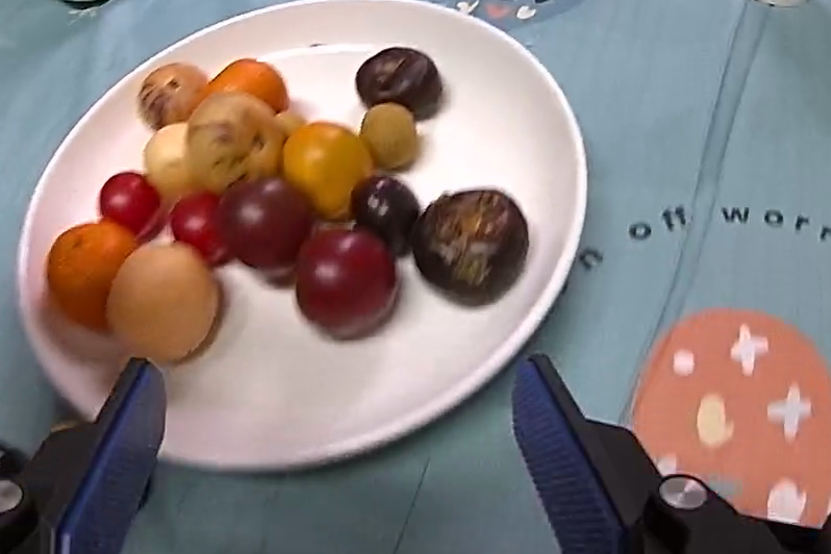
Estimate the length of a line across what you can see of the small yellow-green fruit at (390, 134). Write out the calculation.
Real span ≈ 3.1 cm
Endpoints: (376, 105), (407, 168)
Span in the image = sqrt((407 - 376)^2 + (168 - 105)^2) = 70 px
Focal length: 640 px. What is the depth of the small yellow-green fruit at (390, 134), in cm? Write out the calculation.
Distance from the camera = focal length * real span / span in the image = 640 * 3.1 / 70 = 28.3 cm
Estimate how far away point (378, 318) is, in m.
0.231
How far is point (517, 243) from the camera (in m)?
0.227
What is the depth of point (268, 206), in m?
0.242
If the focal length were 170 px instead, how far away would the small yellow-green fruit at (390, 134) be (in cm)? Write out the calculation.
Distance from the camera = focal length * real span / span in the image = 170 * 3.1 / 70 = 7.5 cm
